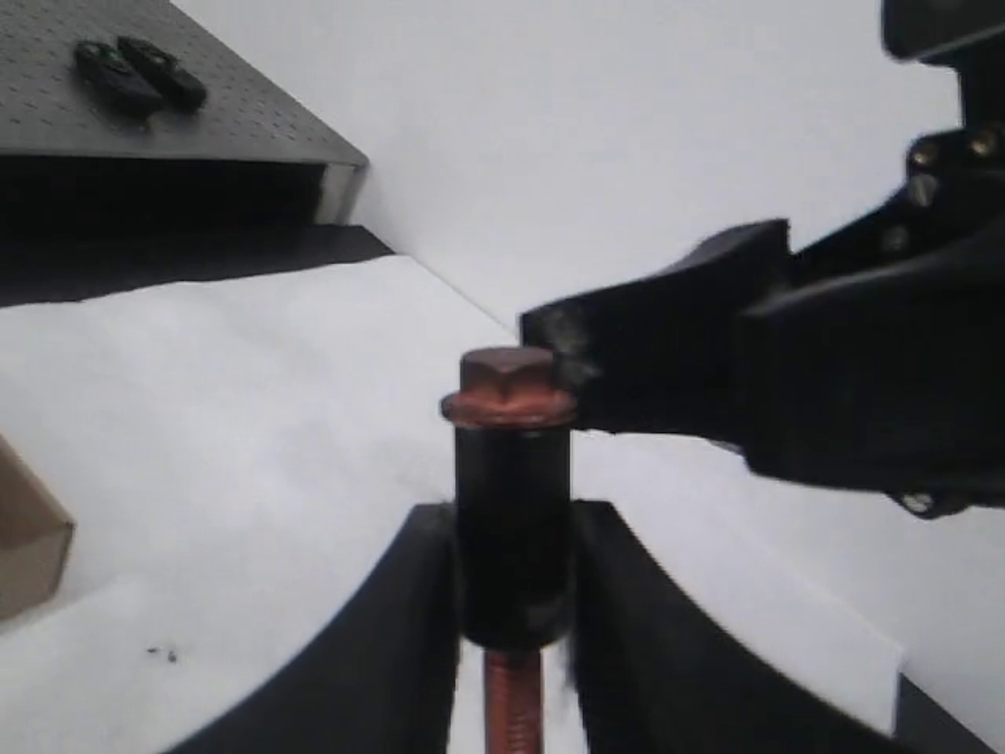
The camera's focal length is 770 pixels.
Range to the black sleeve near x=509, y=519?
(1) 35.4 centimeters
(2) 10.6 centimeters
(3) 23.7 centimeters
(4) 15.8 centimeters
2
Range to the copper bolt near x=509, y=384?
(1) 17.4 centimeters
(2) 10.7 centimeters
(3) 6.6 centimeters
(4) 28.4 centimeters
2
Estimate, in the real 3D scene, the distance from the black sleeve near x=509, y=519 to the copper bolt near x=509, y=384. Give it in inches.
0.7 inches
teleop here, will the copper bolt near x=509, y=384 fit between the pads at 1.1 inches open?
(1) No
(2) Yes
2
